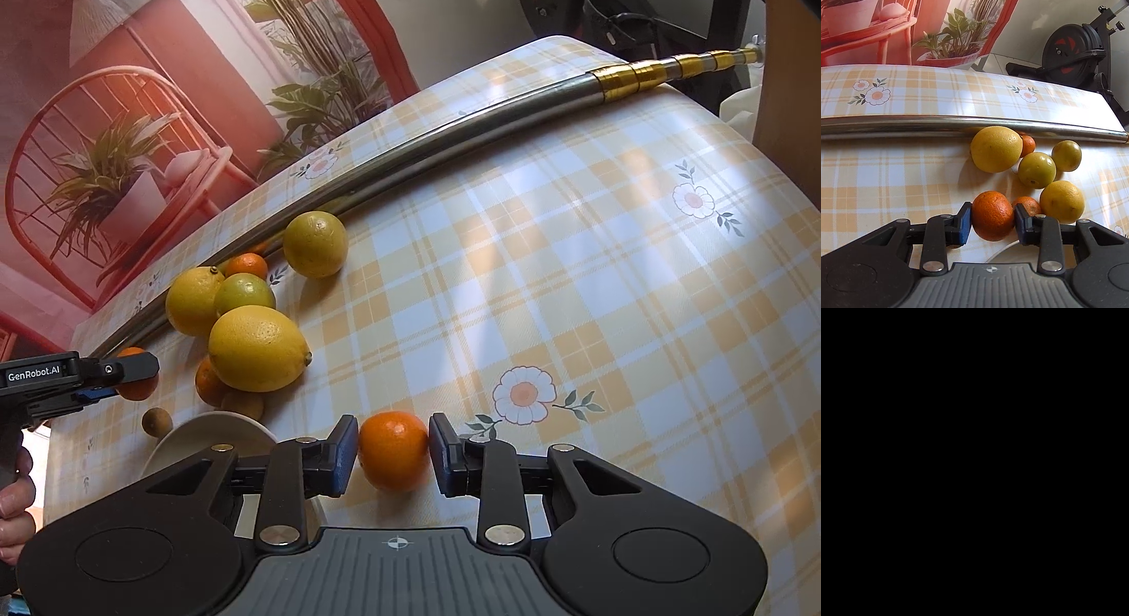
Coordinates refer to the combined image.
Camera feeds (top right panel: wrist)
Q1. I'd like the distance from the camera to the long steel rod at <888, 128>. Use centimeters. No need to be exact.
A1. Roughly 21 centimeters.

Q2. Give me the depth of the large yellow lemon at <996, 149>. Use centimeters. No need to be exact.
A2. Roughly 21 centimeters.

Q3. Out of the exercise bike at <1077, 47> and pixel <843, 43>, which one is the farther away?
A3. The exercise bike at <1077, 47>.

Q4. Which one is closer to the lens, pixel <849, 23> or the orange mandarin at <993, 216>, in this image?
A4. The orange mandarin at <993, 216>.

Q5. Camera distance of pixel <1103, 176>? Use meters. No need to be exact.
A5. Roughly 0.32 meters.

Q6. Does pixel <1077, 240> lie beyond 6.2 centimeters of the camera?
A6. Yep.

